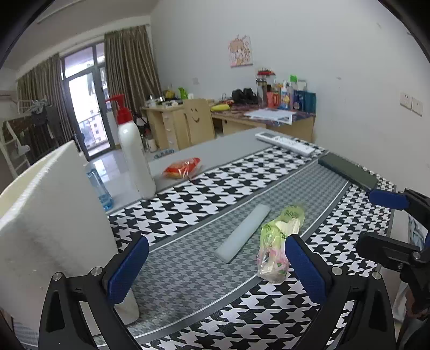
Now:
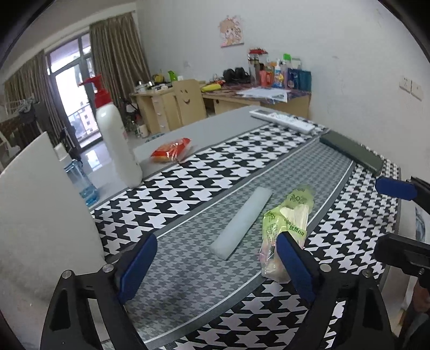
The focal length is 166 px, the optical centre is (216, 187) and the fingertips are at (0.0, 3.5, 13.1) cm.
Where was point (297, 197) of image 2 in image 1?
[291, 212]
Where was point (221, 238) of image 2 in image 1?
[225, 246]
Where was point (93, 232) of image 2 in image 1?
[109, 235]
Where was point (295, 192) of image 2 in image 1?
[289, 208]
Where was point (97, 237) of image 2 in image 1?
[113, 240]
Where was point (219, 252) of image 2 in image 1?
[223, 256]
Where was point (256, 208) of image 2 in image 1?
[256, 221]
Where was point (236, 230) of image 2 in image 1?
[238, 239]
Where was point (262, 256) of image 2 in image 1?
[259, 260]
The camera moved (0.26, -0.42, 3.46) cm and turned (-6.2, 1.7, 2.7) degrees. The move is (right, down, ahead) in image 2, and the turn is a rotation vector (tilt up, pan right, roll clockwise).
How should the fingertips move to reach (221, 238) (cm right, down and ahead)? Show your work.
Same point in image 1: (225, 246)
Lens distortion: small
With the camera's turn undone = (225, 246) rotated by (6.2, -1.7, -2.7) degrees = (222, 226)
Disparity in y = 226 - 238 = -12 px
Pixels from centre = 226 - 187 = 39 px
Depth = (focal length * move down - pixels from centre * move ahead) / disparity = (166 * (-0.42) - 39 * 3.46) / (-12) = (-69.72 - 134.94) / (-12) = -204.66 / (-12) = 17.1 cm
Right of the camera ~ 0.6 cm
Down from the camera ~ 5.4 cm
From the fingertips = (right, down, depth) - fingertips = (0.6, 5.4, 17.1) - (0.0, 3.5, 13.1) = (0.6, 1.9, 4.0) cm
Would the fingertips close on that exact spot? no
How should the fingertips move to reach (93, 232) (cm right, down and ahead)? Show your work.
Same point in image 1: (109, 235)
Lens distortion: too large to triangulate
Depth ~ 16.1 cm
Right of the camera ~ -15.5 cm
Down from the camera ~ 5.6 cm
From the fingertips = (right, down, depth) - fingertips = (-15.5, 5.6, 16.1) - (0.0, 3.5, 13.1) = (-15.5, 2.1, 3.0) cm
Would the fingertips close on that exact spot? no
